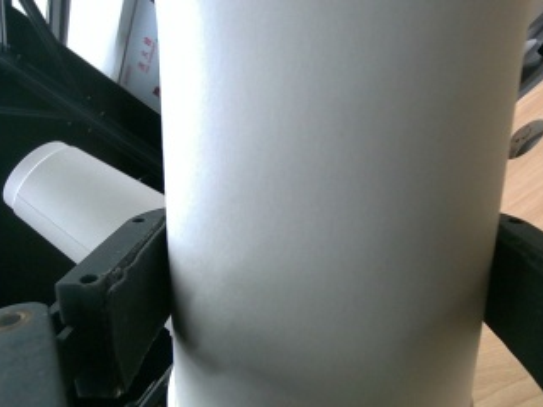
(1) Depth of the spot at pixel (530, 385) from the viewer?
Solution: about 215mm
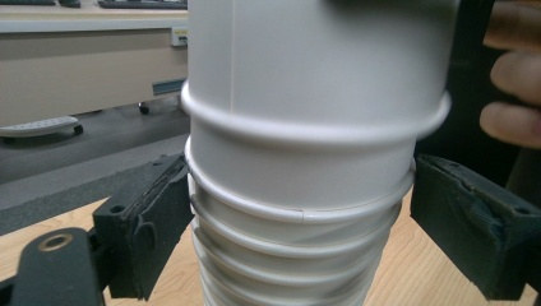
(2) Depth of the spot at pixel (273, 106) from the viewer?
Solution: about 63mm
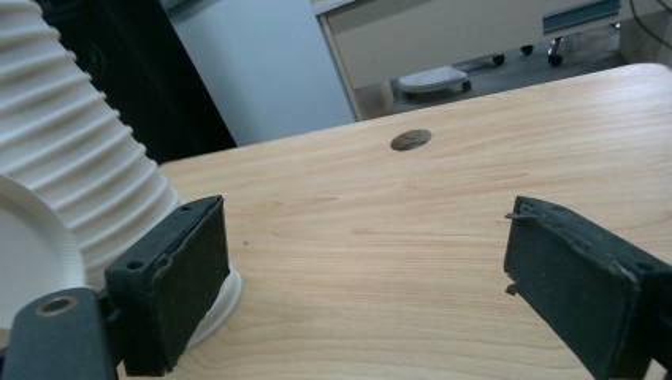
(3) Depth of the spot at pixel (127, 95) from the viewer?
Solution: about 1430mm
